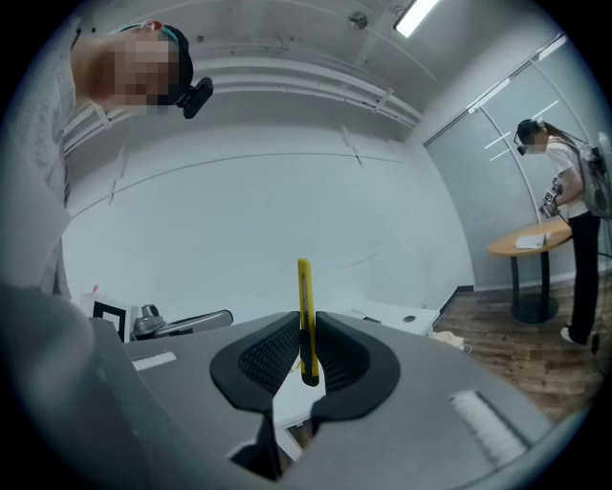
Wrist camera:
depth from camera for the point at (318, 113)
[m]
Approximately 1.54 m
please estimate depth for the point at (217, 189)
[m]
Approximately 0.96 m
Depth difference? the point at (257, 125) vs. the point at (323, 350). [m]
Approximately 1.14 m
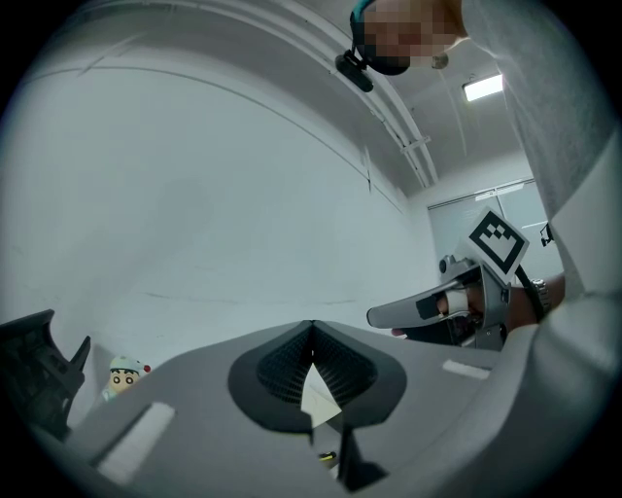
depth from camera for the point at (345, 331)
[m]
Approximately 0.09 m
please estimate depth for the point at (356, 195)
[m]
Approximately 1.10 m
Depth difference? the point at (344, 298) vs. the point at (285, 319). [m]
Approximately 0.24 m
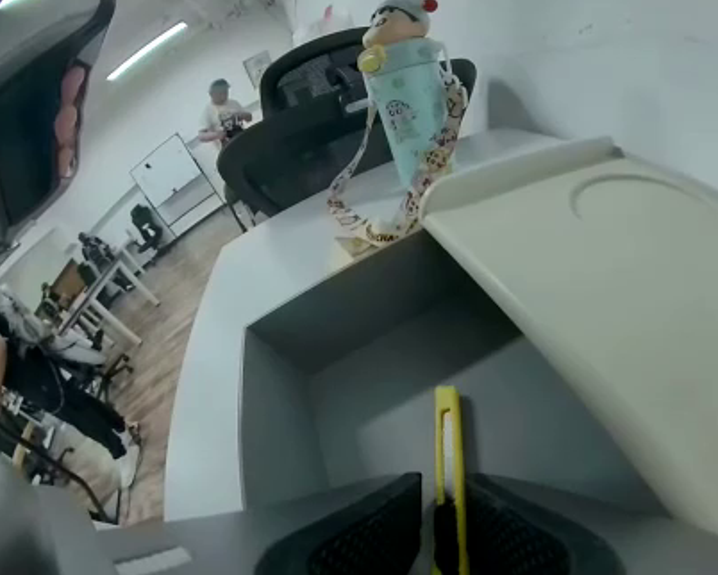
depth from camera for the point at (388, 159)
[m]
Approximately 0.51 m
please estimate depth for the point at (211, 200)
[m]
Approximately 5.32 m
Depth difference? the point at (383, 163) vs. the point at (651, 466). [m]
Approximately 0.49 m
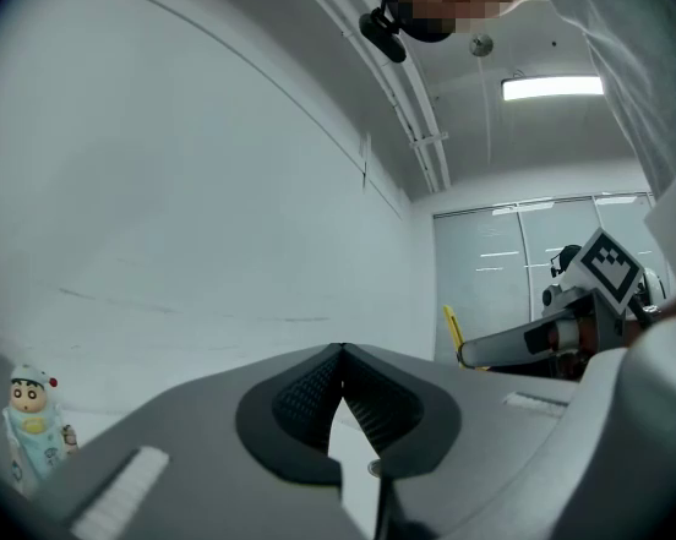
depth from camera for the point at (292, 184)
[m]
Approximately 0.79 m
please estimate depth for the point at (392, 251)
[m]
Approximately 1.69 m
